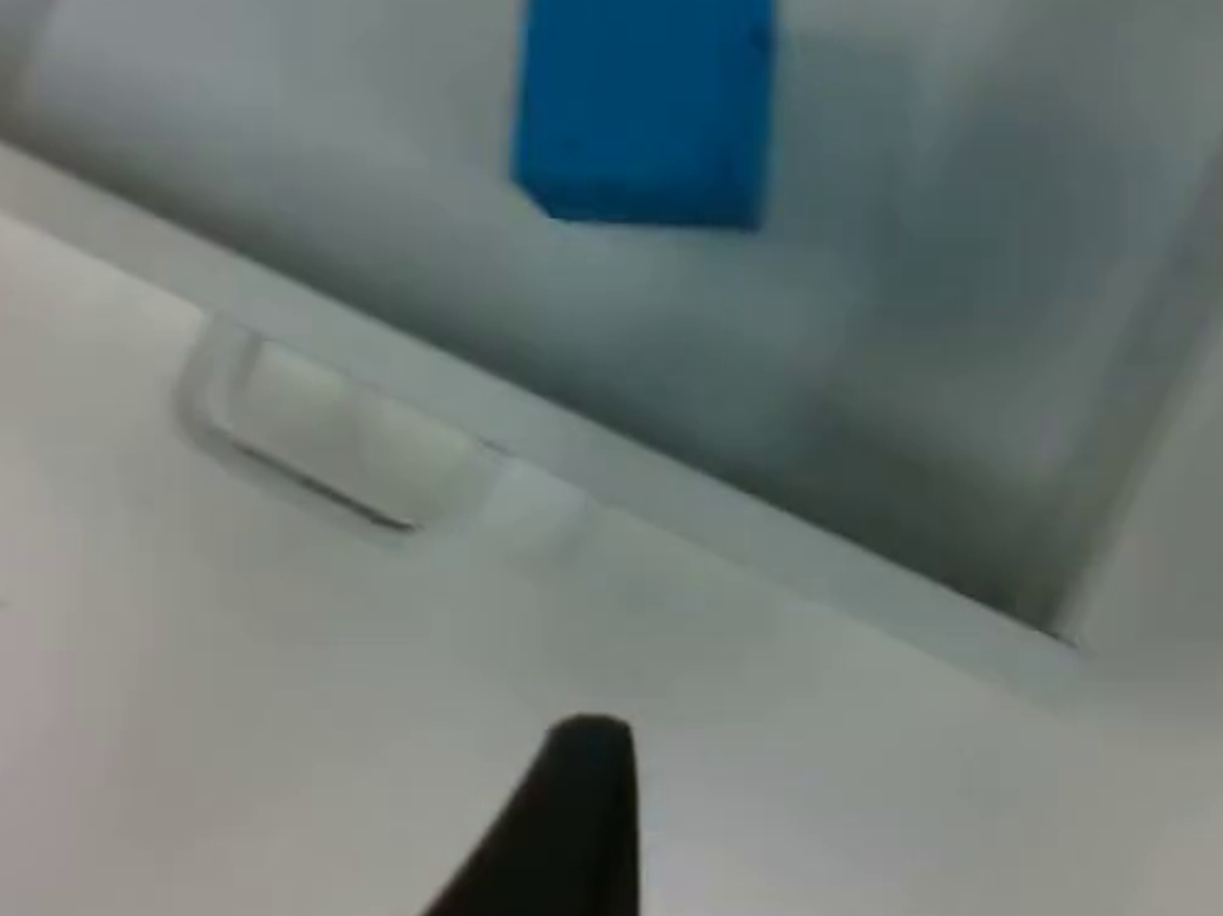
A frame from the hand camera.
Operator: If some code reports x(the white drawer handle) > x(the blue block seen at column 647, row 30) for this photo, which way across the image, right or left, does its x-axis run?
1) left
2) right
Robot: 1) left
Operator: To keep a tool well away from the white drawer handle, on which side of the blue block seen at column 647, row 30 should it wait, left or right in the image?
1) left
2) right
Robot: 2) right
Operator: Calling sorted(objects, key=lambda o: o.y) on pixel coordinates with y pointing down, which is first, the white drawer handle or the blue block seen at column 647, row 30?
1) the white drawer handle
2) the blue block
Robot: 2) the blue block
